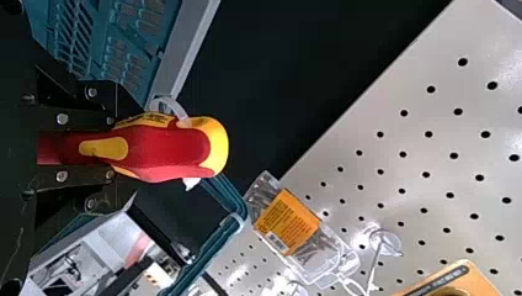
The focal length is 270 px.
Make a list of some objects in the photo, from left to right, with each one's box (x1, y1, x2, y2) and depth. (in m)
- teal plastic basket: [158, 174, 247, 296]; 0.226 m
- white perforated pegboard: [209, 0, 522, 296]; 0.249 m
- clear plastic package: [244, 171, 361, 289]; 0.231 m
- white pegboard hook: [369, 229, 404, 257]; 0.299 m

